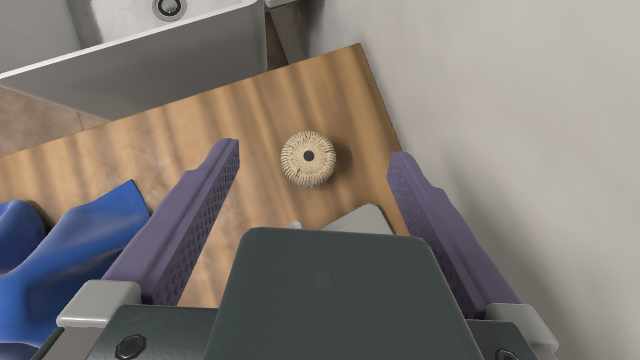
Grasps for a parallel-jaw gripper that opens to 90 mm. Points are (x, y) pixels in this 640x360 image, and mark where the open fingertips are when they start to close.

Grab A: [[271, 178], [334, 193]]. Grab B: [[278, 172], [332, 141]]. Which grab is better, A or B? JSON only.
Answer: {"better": "B", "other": "slips"}

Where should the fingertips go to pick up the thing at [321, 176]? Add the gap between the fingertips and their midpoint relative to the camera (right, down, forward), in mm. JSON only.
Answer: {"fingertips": [[275, 154], [339, 166]], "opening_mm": 90, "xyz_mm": [-17, -27, 430]}

